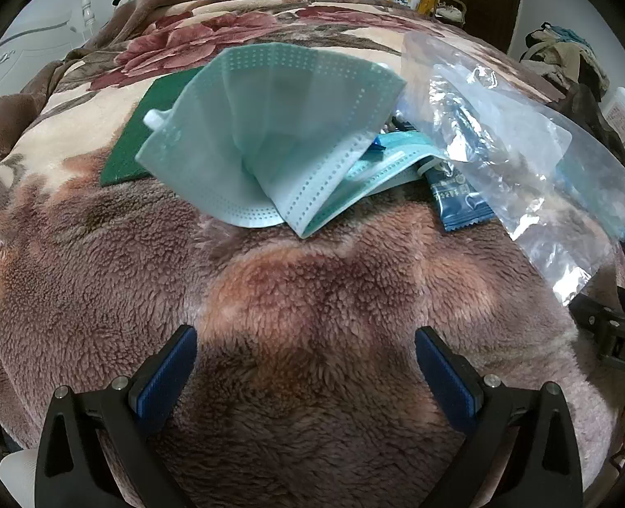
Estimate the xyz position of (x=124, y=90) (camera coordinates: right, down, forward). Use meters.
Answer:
(-0.243, -0.215, 0.208)

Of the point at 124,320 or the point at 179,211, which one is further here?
the point at 179,211

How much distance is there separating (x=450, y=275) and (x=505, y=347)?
0.047m

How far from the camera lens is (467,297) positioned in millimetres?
103

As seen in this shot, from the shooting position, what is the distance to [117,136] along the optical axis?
0.485 feet

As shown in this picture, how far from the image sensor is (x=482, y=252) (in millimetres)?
110

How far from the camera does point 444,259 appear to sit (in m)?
0.113

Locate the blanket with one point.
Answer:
(309, 279)

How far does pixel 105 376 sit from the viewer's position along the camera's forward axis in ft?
0.238

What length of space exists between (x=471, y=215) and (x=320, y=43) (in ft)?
1.131

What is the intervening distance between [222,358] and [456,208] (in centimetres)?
12.8

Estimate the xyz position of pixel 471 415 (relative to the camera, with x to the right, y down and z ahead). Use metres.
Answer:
(0.047, 0.047, 0.051)

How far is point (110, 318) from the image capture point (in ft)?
0.286

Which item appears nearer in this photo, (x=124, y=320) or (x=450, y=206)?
(x=124, y=320)

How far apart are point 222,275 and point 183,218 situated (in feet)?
0.125

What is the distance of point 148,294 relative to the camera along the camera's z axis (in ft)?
0.314

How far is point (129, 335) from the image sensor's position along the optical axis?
0.283ft
